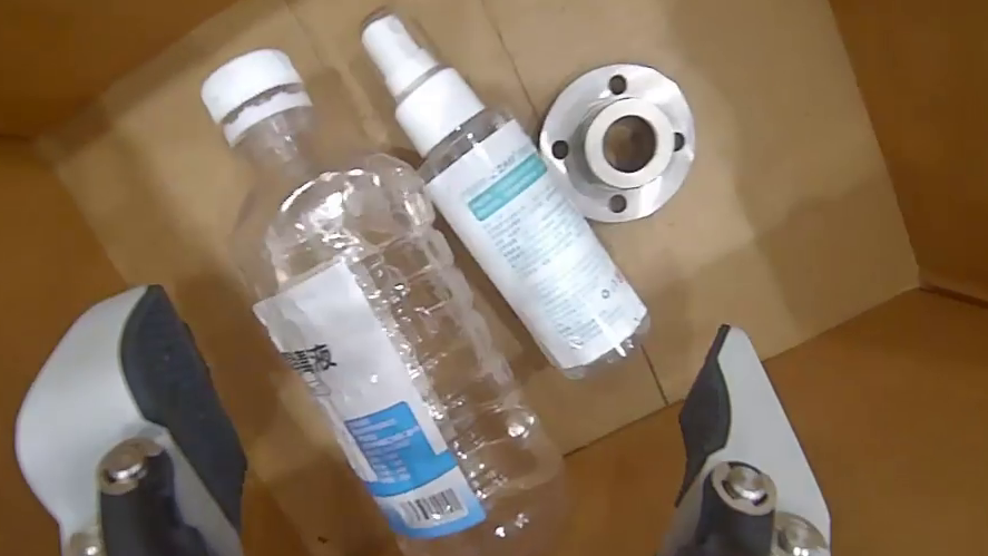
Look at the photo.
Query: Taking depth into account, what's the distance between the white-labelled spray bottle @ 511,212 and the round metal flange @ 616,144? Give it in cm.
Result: It comes to 5.6 cm.
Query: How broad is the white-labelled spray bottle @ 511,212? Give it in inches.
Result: The white-labelled spray bottle @ 511,212: about 1.5 in.
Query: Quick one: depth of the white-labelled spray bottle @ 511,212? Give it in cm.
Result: About 17.5 cm.
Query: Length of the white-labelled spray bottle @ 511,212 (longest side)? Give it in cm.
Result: Maybe 14.6 cm.
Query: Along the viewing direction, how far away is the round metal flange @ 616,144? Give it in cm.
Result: I'd estimate 19.7 cm.
